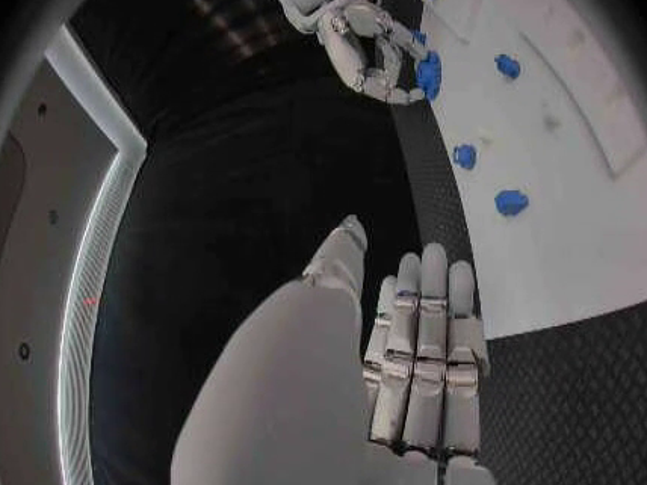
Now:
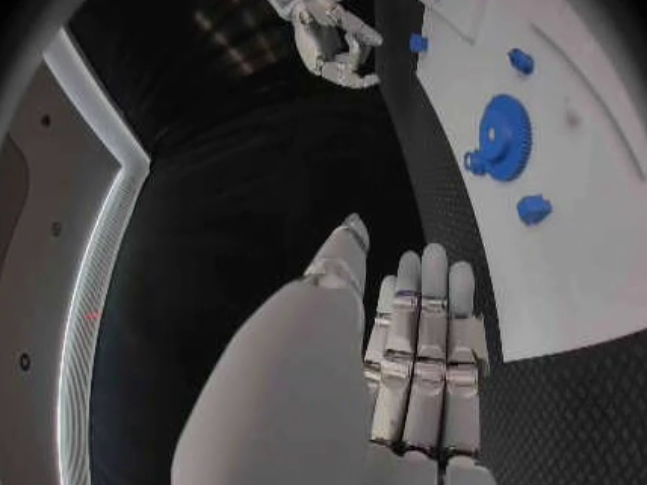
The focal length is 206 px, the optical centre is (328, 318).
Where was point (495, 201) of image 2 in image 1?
[480, 193]
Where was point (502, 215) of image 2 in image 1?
[486, 206]
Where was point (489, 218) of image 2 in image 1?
[474, 209]
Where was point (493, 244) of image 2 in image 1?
[478, 233]
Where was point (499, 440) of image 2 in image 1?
[481, 417]
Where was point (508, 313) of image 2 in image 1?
[490, 297]
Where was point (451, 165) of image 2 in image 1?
[443, 158]
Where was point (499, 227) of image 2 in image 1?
[483, 217]
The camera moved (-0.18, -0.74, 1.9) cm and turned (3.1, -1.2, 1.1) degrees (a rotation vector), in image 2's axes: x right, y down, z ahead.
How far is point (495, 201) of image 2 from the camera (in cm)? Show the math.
Same point in image 1: (480, 193)
Lens distortion: too large to triangulate
Depth ~ 14.8 cm
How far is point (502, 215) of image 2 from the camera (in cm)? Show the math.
Same point in image 1: (486, 206)
Lens distortion: too large to triangulate
Depth ~ 14.1 cm
